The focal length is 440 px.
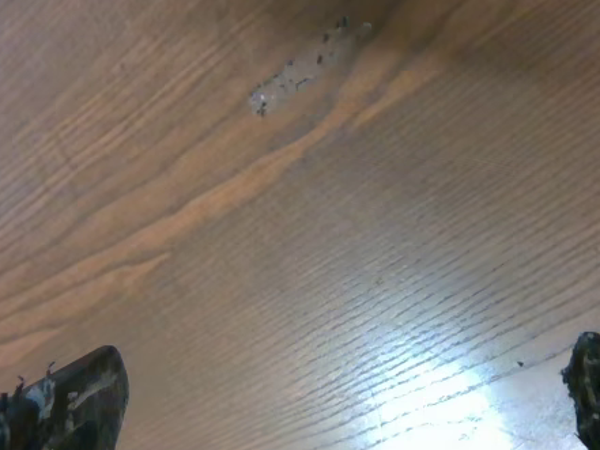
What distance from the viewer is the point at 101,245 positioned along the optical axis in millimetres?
305

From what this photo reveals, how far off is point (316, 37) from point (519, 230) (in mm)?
154

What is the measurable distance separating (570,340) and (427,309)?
7.8cm

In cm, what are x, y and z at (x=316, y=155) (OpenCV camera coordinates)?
(1.0, -4.0, 25.5)

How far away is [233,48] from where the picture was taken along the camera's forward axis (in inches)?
10.31

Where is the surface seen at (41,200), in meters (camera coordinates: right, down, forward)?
(-0.176, -0.017, 0.315)

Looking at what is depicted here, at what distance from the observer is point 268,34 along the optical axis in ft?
0.83

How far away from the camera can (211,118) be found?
0.27 metres

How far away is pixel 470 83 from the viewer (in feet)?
0.74

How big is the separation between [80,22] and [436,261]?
0.27 meters

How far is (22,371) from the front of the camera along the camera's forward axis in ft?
1.11

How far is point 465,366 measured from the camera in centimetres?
24.5

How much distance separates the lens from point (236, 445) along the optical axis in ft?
0.97

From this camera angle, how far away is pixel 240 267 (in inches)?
10.93

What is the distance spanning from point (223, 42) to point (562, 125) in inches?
7.61

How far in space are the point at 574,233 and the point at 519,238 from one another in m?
0.03

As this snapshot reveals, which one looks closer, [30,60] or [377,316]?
[377,316]

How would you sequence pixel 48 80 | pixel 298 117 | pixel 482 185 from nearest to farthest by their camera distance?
pixel 482 185 < pixel 298 117 < pixel 48 80

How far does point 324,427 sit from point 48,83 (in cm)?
28.6

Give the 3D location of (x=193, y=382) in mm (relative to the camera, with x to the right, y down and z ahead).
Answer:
(-70, 105, 298)

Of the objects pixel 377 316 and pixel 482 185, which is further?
pixel 377 316

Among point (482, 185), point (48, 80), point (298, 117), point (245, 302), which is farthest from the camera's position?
point (48, 80)

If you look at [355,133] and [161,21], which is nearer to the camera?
[355,133]
